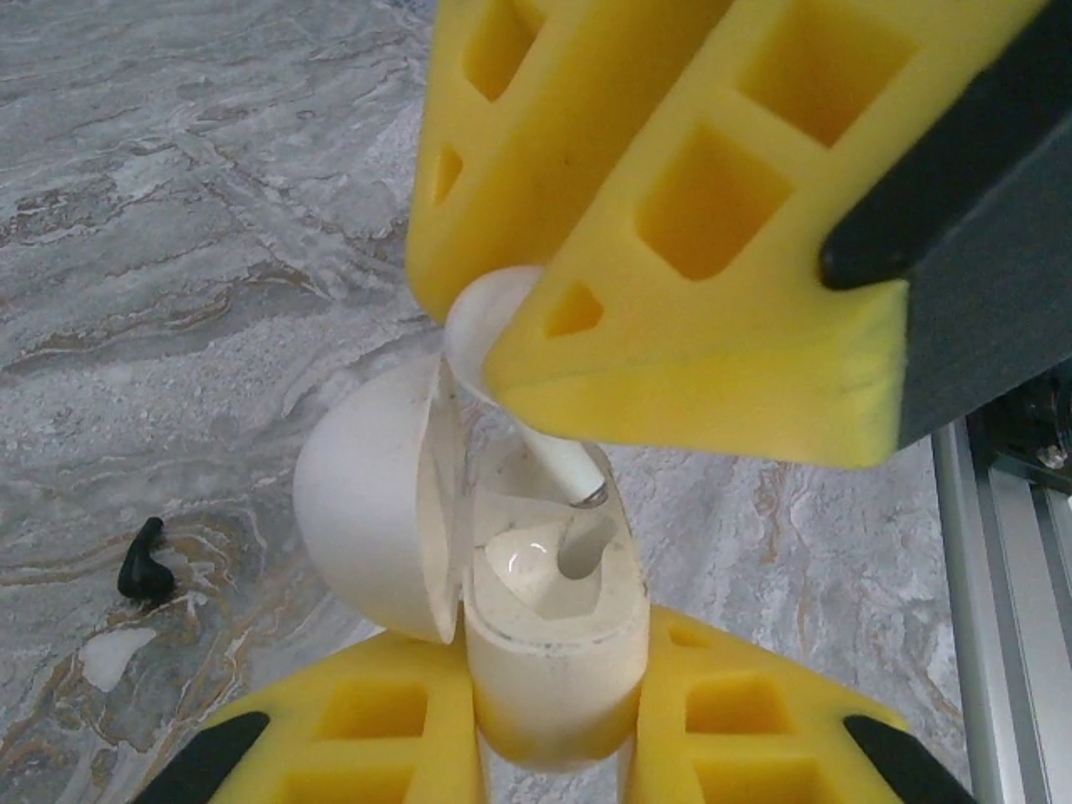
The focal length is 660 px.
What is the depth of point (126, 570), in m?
0.219
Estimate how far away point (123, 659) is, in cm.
21.1
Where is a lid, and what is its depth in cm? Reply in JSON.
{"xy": [381, 464], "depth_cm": 6.5}
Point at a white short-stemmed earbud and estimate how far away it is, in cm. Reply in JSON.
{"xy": [489, 302], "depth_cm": 6.9}
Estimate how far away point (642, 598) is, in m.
0.069
